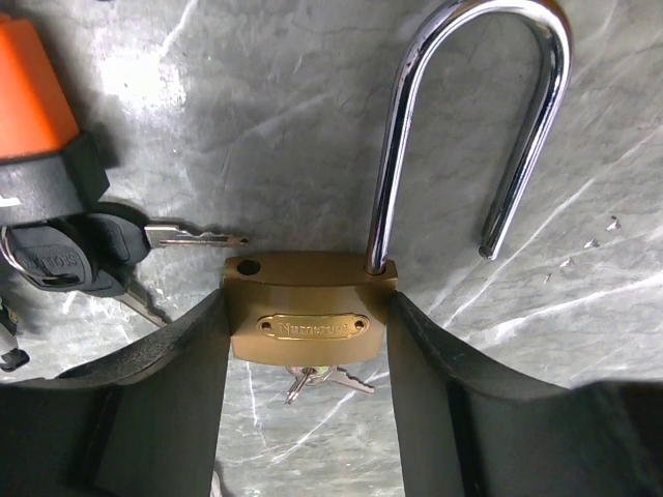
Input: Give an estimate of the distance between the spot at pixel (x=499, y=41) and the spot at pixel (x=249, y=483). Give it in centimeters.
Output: It's about 28.7 cm.
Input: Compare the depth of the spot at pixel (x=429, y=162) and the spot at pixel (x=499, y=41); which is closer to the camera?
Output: The spot at pixel (x=499, y=41) is in front.
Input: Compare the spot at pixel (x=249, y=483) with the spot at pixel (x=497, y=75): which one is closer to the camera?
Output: The spot at pixel (x=497, y=75) is in front.
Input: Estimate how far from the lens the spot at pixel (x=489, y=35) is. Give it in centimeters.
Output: Somewhere near 9.8 cm.
